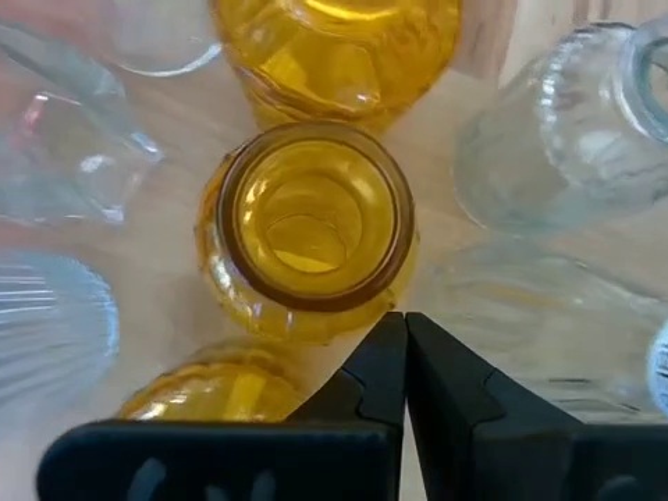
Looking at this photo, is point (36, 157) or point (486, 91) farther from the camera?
point (486, 91)

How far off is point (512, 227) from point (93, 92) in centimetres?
17.5

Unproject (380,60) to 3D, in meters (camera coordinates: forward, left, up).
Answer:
(0.111, -0.012, 0.047)

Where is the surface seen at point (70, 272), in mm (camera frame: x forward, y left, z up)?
(173, 97, -8)

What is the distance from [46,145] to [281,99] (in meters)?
0.10

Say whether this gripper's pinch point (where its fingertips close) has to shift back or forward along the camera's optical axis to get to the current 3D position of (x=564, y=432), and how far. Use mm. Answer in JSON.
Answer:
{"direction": "back", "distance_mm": 71}

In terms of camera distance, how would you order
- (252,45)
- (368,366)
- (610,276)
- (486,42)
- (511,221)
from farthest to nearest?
(486,42), (610,276), (511,221), (252,45), (368,366)

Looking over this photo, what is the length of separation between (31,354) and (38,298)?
1.9 cm

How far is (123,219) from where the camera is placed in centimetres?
18.7

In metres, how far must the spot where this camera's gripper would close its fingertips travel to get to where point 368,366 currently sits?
0.04

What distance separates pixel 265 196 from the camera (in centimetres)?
11.0

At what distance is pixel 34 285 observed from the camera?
0.14m

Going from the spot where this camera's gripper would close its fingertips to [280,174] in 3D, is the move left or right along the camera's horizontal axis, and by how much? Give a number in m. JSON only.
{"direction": "left", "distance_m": 0.031}

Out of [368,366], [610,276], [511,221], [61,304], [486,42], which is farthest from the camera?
[486,42]

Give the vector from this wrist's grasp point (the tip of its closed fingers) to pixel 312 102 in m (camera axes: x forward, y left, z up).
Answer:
(0.010, 0.024, 0.059)

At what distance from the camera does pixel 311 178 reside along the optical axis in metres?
0.11

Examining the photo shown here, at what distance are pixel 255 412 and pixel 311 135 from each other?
0.09 metres

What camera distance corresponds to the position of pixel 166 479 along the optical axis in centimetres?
3.6

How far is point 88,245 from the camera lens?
0.601 feet

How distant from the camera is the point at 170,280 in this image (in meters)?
0.19

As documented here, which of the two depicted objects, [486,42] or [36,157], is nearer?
[36,157]

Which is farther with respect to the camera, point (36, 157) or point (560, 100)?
point (36, 157)

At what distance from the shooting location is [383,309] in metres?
0.11

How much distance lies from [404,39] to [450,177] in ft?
0.33

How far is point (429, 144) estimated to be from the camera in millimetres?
203

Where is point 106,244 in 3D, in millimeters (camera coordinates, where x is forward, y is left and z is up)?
(185, 90, 2)

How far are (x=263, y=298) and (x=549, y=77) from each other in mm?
105
